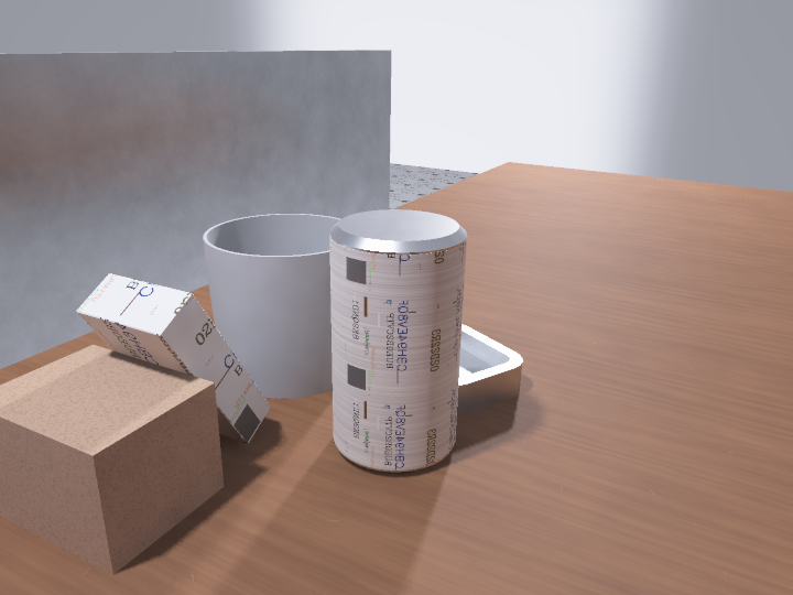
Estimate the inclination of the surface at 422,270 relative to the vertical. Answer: 0 degrees
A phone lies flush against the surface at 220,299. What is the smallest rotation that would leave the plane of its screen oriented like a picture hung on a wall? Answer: 3 degrees
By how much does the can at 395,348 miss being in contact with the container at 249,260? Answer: 3.1cm
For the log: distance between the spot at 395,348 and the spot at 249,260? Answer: 11.1cm
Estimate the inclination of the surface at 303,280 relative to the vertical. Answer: 2 degrees
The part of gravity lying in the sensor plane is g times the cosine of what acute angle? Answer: 21 degrees
